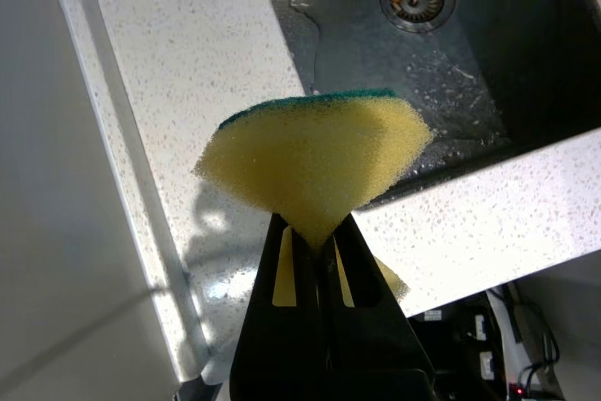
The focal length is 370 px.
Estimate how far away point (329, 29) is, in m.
0.541
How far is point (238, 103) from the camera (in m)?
0.319
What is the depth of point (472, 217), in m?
0.307
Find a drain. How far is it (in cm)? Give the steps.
Position in the image: (423, 21)
Edge pixels: (386, 16), (449, 16)
Span in the image = 449 - 386 = 63 px
True span ≈ 9.4 cm
Depth = focal length * true span / span in the image = 370 * 9.4 / 63 = 55.2 cm
